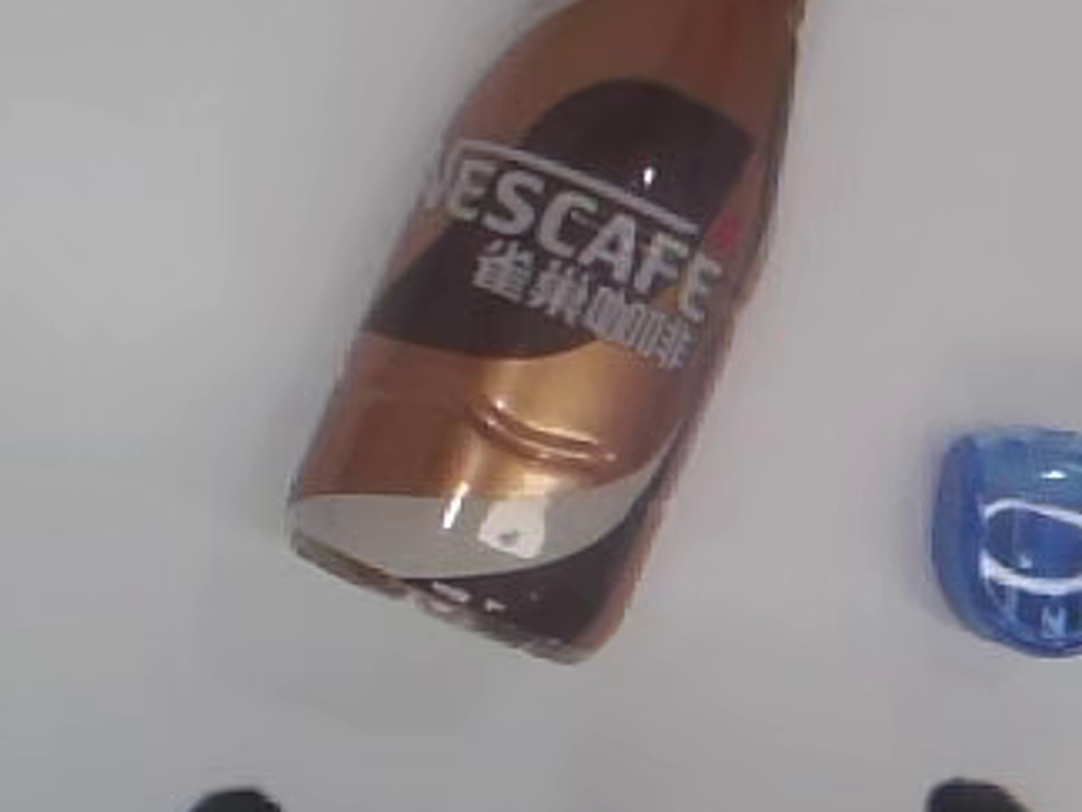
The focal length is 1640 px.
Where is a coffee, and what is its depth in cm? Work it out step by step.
Location: (589, 279)
Edge pixels: (470, 94), (774, 215)
Size in pixels = √((774 - 470)² + (215 - 94)²) = 327 px
Real size ≈ 5.1 cm
Depth = focal length · real size / size in pixels = 1640 · 5.1 / 327 = 25.6 cm
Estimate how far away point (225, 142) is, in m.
0.293
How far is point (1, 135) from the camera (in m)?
0.289
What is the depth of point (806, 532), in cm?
30.6
